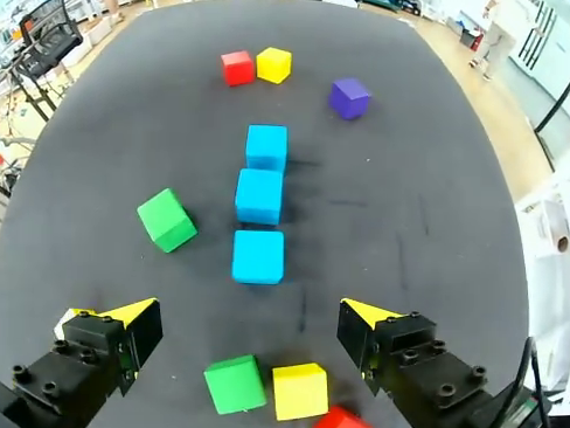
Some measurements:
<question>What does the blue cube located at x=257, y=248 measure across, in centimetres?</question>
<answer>Measured across, the blue cube located at x=257, y=248 comes to 3 cm.</answer>
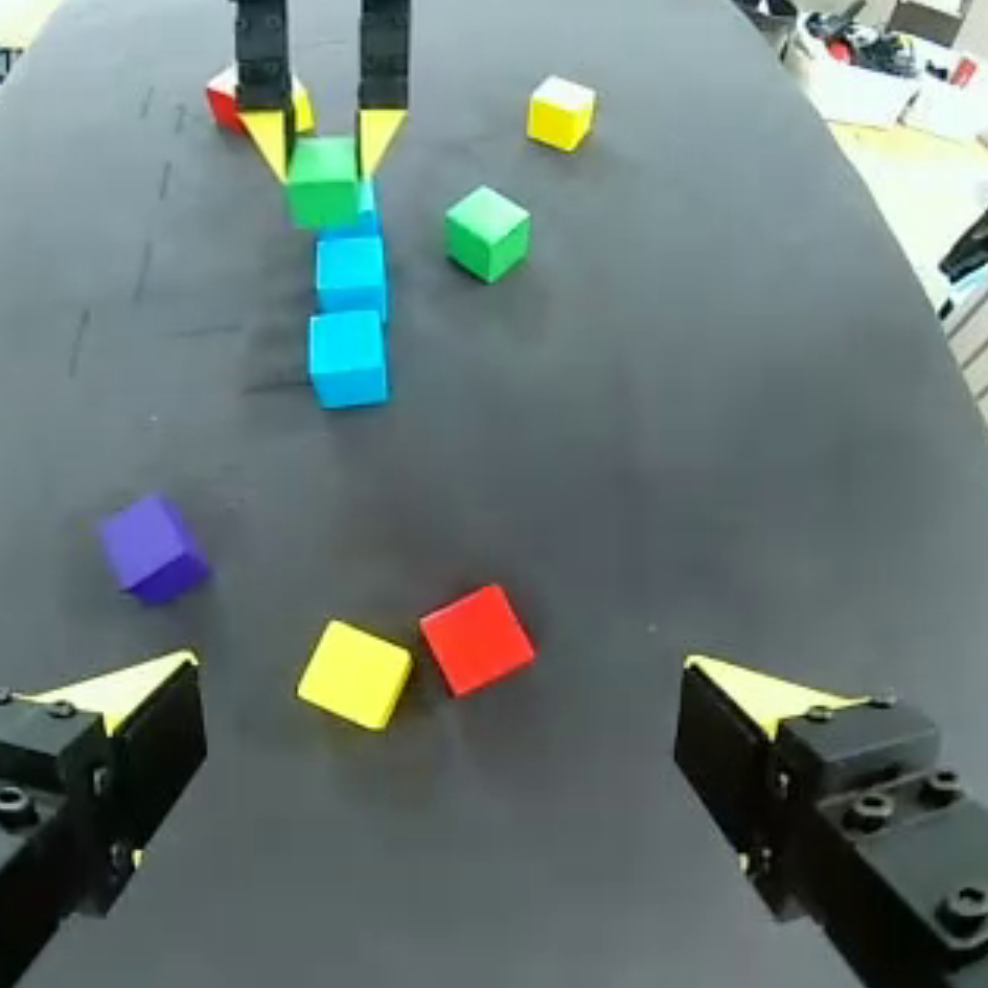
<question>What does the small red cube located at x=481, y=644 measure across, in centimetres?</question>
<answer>Measured across, the small red cube located at x=481, y=644 comes to 3 cm.</answer>
